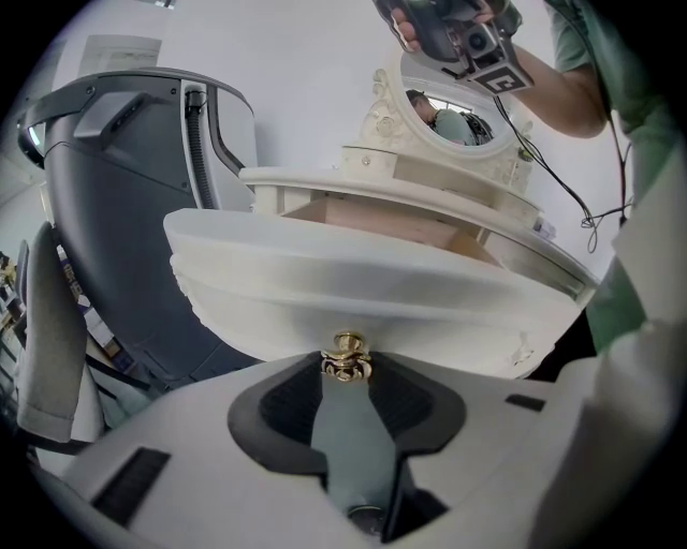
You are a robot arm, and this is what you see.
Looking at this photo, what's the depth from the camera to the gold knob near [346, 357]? 0.090 m
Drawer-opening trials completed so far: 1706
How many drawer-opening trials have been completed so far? 1706 trials
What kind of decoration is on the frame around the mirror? The mirror's frame has ornate carved scrollwork in a cream colour.
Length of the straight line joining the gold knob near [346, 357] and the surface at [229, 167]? 0.561 m
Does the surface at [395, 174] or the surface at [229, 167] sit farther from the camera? the surface at [395, 174]
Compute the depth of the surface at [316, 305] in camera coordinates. 0.087 m
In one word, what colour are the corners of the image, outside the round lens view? Black
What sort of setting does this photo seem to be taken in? It looks like an indoor room with pale walls and a white dressing table.
